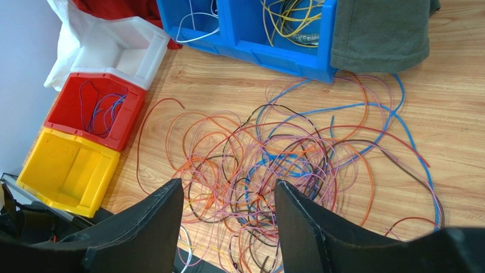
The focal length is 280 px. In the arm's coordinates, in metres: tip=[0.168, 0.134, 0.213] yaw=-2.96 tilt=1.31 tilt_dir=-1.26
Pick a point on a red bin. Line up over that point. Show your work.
Red bin: at (128, 122)
Where the gripper would land: (310, 230)
Error right in the picture ≈ -0.290 m
Error up in the picture ≈ 0.201 m
Picture right, in the arm's axes = (cos(yaw), sin(yaw)) = (cos(-2.96), sin(-2.96)) = (-0.984, -0.181)
Picture up, in the arm's axes = (-sin(yaw), cos(yaw)) = (0.181, -0.984)
Move = error right × picture right + error up × picture up = -0.290 × (-0.984, -0.181) + 0.201 × (0.181, -0.984) = (0.322, -0.145) m
New position = tip + move = (0.168, 0.134) + (0.322, -0.145) = (0.490, -0.011) m
Length of the move = √(0.322² + (-0.145)²) = 0.353 m
Lined up before moving (within 0.02 m)? 0.353 ≥ 0.02, so no
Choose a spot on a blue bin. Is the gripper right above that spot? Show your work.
Blue bin: at (279, 61)
Where the gripper would land: (310, 230)
Error right in the picture ≈ -0.005 m
Error up in the picture ≈ 0.208 m
Picture right, in the arm's axes = (cos(yaw), sin(yaw)) = (cos(-2.96), sin(-2.96)) = (-0.984, -0.181)
Picture up, in the arm's axes = (-sin(yaw), cos(yaw)) = (0.181, -0.984)
Move = error right × picture right + error up × picture up = -0.005 × (-0.984, -0.181) + 0.208 × (0.181, -0.984) = (0.043, -0.204) m
New position = tip + move = (0.168, 0.134) + (0.043, -0.204) = (0.211, -0.070) m
Length of the move = √(0.043² + (-0.204)²) = 0.208 m
Lined up (within 0.02 m)? 0.208 ≥ 0.02, so no
